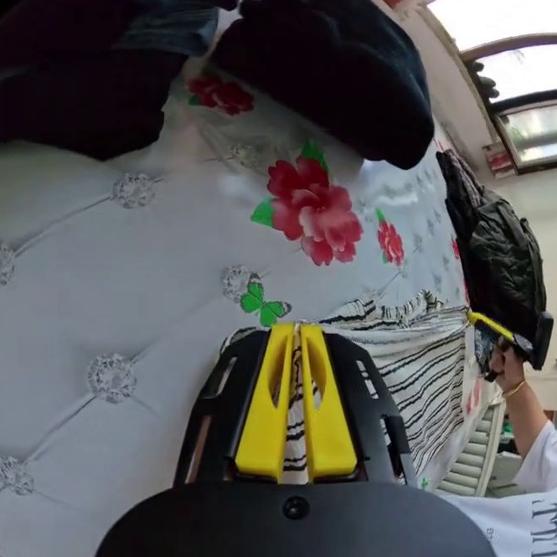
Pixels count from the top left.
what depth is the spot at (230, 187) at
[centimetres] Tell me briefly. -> The range from the camera to the spot at (230, 187) is 22 cm.
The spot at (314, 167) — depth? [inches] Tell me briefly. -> Along the camera's viewing axis, the spot at (314, 167) is 12 in out.
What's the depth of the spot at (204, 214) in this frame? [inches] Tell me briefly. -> The distance between the lens and the spot at (204, 214) is 8 in.
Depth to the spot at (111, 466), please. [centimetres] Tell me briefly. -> The spot at (111, 466) is at a depth of 11 cm.
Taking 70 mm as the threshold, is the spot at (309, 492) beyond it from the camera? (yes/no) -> no
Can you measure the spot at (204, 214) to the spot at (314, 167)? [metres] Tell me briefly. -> Between the spot at (204, 214) and the spot at (314, 167), the distance is 0.17 m.
